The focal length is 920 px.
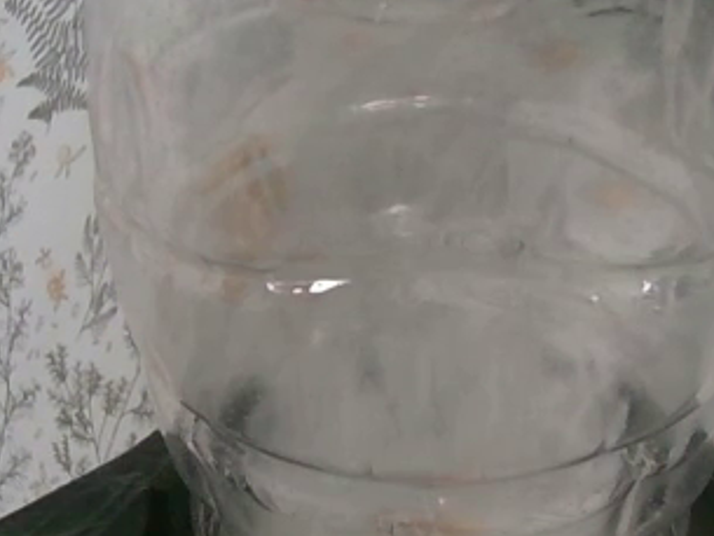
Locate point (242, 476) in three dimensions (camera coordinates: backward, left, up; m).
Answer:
(-0.104, 0.013, -0.023)

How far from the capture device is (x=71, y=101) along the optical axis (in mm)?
454

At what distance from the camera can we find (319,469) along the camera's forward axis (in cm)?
10.0

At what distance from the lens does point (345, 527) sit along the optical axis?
0.324ft

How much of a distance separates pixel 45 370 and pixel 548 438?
0.389 metres

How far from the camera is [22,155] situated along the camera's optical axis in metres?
0.467

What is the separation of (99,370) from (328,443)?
0.350m

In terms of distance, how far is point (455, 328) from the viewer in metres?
0.097

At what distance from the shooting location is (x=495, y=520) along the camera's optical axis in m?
0.095

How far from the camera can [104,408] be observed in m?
0.426

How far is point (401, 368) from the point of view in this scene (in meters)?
0.098

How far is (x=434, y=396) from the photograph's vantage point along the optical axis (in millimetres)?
97

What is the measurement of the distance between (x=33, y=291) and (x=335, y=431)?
0.386 m

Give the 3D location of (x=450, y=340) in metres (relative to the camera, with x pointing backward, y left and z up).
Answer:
(-0.097, -0.010, -0.008)

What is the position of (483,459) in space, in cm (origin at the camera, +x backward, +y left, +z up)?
(-9.5, -1.3, -2.0)
